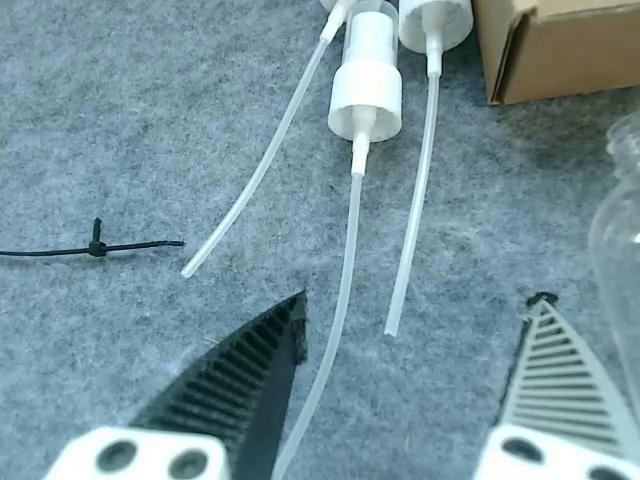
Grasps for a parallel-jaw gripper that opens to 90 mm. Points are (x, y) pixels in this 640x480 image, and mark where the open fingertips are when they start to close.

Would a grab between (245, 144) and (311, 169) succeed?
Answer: Yes

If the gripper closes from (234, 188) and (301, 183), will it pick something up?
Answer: Yes

